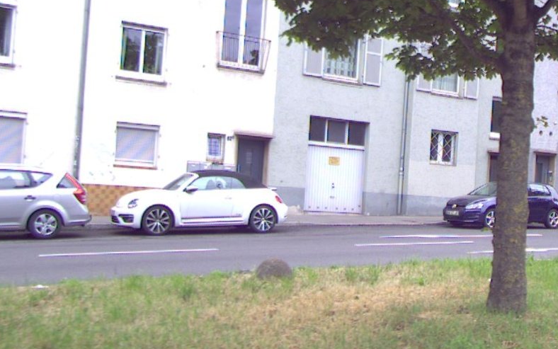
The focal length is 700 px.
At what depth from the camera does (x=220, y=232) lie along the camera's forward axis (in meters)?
15.5

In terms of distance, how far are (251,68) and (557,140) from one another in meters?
13.0

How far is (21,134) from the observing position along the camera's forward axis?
19211 mm

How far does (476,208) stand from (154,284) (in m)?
14.0

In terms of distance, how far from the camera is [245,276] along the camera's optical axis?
26.9 feet

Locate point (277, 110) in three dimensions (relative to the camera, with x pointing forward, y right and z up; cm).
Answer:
(2197, 1, 192)

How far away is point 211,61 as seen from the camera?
2106 cm

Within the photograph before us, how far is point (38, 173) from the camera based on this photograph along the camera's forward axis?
53.9 ft

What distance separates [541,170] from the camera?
87.1 ft

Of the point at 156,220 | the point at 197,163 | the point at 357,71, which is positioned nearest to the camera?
the point at 156,220

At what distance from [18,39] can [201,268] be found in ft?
40.5

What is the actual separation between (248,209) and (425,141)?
891 cm

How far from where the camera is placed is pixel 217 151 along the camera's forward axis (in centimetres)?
2134

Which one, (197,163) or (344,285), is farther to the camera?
(197,163)

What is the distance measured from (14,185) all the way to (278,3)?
973 centimetres

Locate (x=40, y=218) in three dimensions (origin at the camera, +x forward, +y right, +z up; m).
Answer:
(15.17, -4.87, -0.88)

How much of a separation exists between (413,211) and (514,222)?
16.9 m

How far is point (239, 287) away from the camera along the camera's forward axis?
7816 millimetres

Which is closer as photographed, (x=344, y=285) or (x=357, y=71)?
(x=344, y=285)

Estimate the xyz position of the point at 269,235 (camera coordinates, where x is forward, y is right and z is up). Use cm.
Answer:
(1506, -17, -125)

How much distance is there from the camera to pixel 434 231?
1632cm

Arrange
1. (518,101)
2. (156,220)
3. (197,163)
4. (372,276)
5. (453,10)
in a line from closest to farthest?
(518,101) → (453,10) → (372,276) → (156,220) → (197,163)

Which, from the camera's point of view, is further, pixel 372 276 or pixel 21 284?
pixel 372 276
